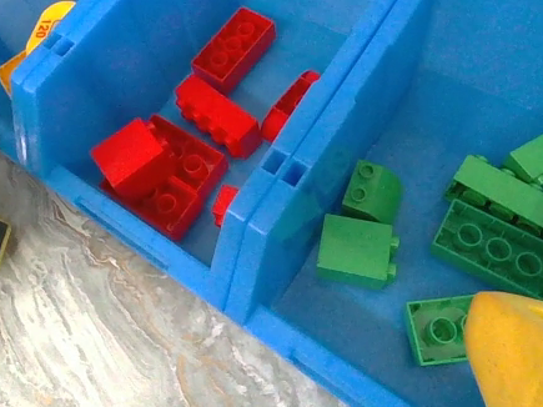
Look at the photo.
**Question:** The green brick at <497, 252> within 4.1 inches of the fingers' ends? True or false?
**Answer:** False

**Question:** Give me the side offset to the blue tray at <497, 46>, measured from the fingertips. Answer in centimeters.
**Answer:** Looks like 16.9 centimeters to the right.

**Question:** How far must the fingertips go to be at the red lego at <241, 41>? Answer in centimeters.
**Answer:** 30.3 centimeters.

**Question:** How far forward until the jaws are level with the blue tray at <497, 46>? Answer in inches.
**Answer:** Looks like 8.8 inches.

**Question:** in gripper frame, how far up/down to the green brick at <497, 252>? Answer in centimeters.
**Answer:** Move the gripper 10.7 centimeters down.

